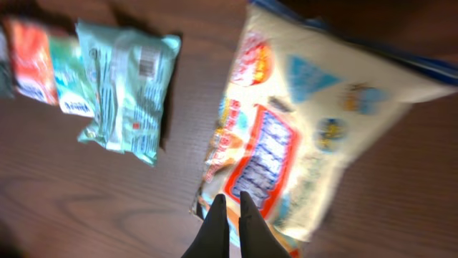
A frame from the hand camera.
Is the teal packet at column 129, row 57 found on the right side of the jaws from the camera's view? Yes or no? no
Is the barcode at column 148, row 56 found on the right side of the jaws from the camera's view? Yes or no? no
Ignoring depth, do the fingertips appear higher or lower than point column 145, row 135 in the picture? lower
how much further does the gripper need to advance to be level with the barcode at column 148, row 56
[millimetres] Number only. 131
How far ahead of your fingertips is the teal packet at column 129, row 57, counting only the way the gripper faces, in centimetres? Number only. 12.5
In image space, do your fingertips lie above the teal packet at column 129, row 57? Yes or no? no
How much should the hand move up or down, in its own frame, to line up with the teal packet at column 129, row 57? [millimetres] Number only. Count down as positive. -45
